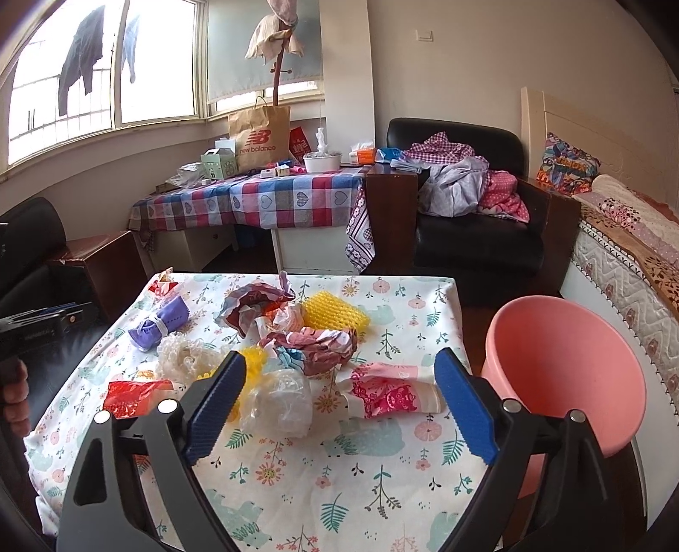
Input: I need to know which is nearer the camera, the pink patterned wrapper @ (x=390, y=393) or the floral cloth @ (x=339, y=480).
Output: The floral cloth
Input: i need the depth for the rolled purple face mask @ (x=160, y=325)
Measure in centimetres. A rough figure will do.
Output: 28 cm
Input: Given 300 cm, is the spot at pixel (x=148, y=188) nearer the camera than that? (yes/no)
Output: Yes
Input: how far behind the red wrapper @ (x=134, y=395), depth-wise, is the checked table @ (x=253, y=199) in centimetres? A rough figure will do.
Output: 83 cm
Input: what's the gap in depth from the spot at pixel (x=357, y=300) to the spot at pixel (x=345, y=90)
Measure in centimetres. A rough figure will do.
Output: 87 cm
Input: Measure how far the spot at pixel (x=357, y=300) and the red wrapper @ (x=134, y=395) are from each other. Measure in centimetres. A rough figure will do.
Output: 29 cm
Input: How far is the spot at pixel (x=425, y=270) from where the picture was taken in centimetres? A rough figure will do.
Output: 96 cm
